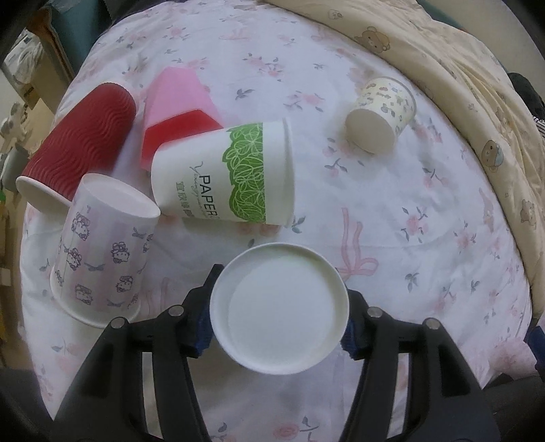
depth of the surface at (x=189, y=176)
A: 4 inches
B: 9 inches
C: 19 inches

A

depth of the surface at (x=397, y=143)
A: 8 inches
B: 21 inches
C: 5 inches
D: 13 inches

A

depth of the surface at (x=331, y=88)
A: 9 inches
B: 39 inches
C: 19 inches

A

